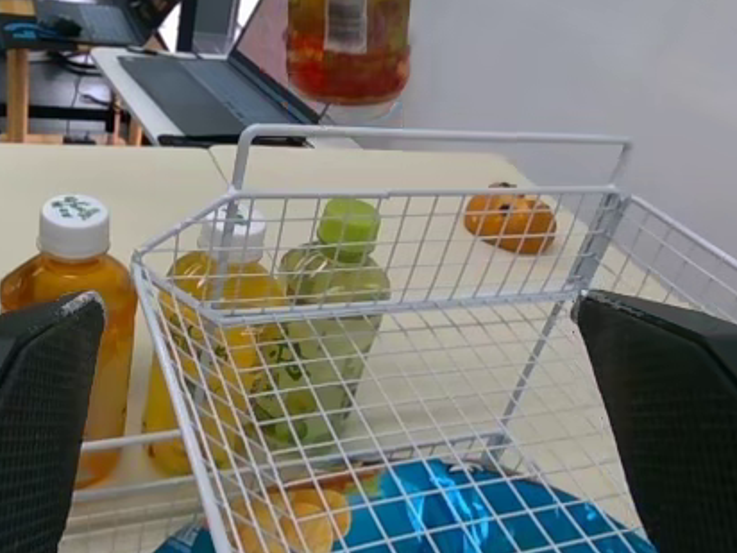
Would a ruler show the white cap at column 76, row 219 as wider than 0.07 metres? nope
If you stretched a string from the laptop at column 213, row 97 straight to the green bottle at column 333, row 271, how long would it be? (in m) Leave out the unit. 0.788
i need the depth for the yellow bottle at column 229, row 246
(in m) Leave out the unit. 0.310
How far do you reckon the yellow bottle at column 229, row 246 is from the white cap at column 76, row 219? (in m) Leave out the unit. 0.071
